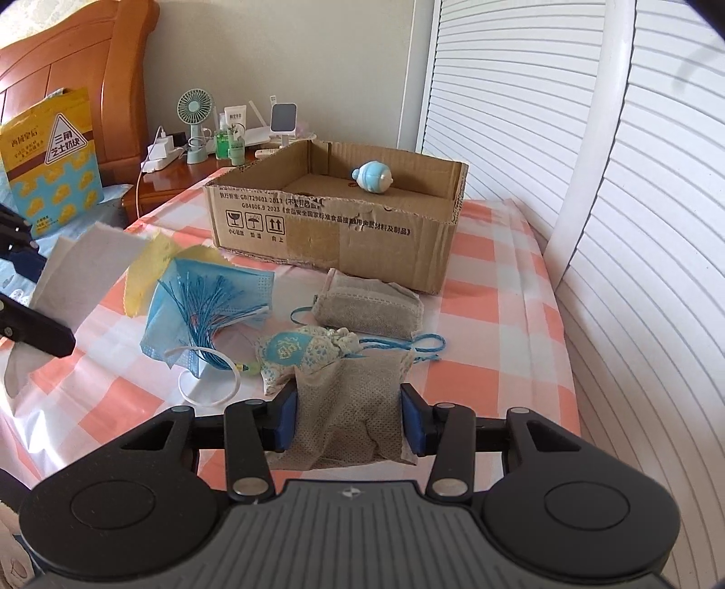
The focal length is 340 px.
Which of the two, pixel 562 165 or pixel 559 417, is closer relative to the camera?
pixel 559 417

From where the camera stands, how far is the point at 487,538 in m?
0.04

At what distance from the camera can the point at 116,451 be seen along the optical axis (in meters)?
0.06

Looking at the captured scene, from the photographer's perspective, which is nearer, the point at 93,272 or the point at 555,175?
the point at 93,272

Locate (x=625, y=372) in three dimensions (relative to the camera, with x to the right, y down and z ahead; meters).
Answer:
(0.288, 0.066, 0.267)

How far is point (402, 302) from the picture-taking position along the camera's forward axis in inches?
10.98

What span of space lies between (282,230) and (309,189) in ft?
0.58

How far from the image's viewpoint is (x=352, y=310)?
0.27 meters

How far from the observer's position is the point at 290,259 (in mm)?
325

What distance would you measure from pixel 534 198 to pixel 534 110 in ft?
0.50

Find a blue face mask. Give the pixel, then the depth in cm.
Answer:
[203,312], 22.3 cm

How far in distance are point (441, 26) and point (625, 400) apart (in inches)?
38.93

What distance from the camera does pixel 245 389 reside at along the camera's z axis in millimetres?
218

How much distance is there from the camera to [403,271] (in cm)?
29.1

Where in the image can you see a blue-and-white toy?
(372, 178)

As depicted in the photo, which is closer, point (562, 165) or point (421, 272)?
point (421, 272)

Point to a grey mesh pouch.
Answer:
(350, 407)

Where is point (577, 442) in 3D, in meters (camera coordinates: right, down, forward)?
(0.059, 0.035, 0.069)

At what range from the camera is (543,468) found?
6.0 cm

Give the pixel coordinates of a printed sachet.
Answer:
(299, 355)

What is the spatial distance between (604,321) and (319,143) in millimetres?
460
